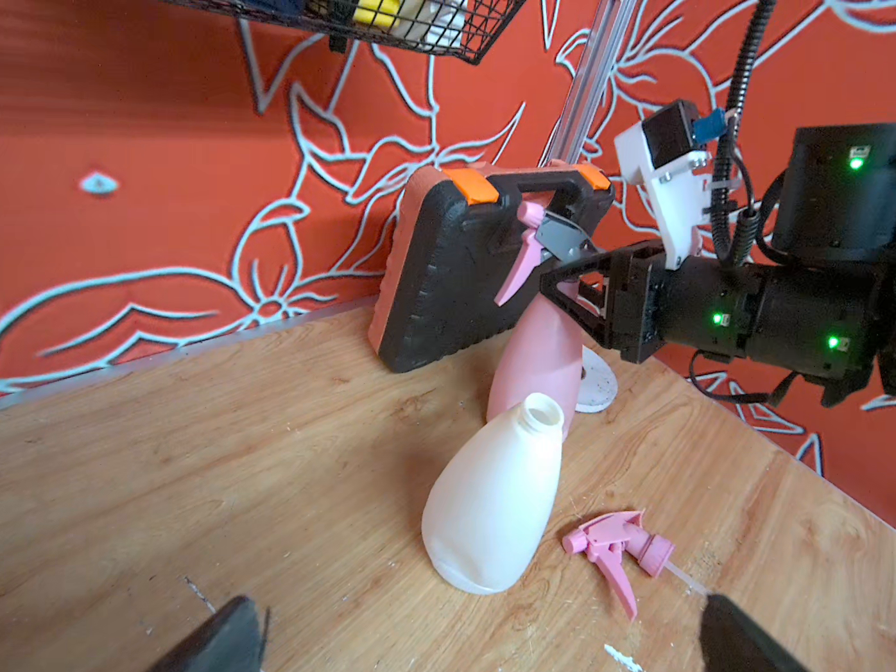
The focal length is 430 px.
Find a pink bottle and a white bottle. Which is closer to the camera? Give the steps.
Pink bottle: at (542, 359), depth: about 37.9 cm
White bottle: at (495, 488), depth: about 25.4 cm
Compare the depths: 25.4 < 37.9
Closer to the camera: white bottle
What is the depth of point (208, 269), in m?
0.393
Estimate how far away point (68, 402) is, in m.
0.323
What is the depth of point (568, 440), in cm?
44.7
